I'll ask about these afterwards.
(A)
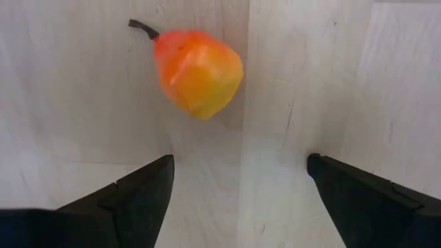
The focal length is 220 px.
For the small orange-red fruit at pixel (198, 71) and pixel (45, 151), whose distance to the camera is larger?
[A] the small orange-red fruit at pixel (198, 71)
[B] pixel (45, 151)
[B] pixel (45, 151)
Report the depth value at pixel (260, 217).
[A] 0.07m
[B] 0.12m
[B] 0.12m
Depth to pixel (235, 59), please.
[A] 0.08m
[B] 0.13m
[A] 0.08m
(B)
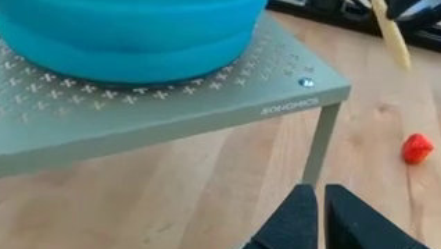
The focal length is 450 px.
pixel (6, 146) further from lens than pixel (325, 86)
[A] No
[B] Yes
[A] No
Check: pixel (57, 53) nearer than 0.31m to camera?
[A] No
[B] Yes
[B] Yes
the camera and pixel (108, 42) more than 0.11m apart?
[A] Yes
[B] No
[A] Yes
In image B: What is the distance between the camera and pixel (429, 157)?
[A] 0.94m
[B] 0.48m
[B] 0.48m
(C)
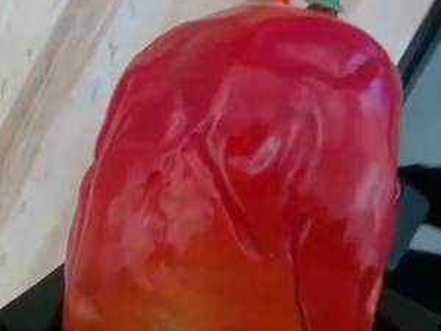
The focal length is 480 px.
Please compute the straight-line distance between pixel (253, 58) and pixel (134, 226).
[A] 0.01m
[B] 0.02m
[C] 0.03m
[C] 0.03m
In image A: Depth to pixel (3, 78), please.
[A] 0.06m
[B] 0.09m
[B] 0.09m
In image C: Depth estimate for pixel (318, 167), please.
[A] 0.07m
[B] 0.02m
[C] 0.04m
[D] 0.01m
[A] 0.07m
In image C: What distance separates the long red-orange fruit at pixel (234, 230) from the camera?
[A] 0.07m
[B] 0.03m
[A] 0.07m
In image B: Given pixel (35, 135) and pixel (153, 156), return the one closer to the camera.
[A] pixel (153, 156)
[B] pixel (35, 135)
[B] pixel (35, 135)
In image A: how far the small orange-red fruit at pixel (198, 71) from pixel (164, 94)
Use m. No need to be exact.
0.03m
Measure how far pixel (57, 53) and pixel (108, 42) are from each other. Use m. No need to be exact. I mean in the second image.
0.03m
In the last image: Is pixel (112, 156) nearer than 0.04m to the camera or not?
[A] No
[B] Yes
[A] No
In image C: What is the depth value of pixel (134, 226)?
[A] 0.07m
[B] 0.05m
[A] 0.07m
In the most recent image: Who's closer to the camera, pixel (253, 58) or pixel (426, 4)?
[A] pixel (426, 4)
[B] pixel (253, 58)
[B] pixel (253, 58)
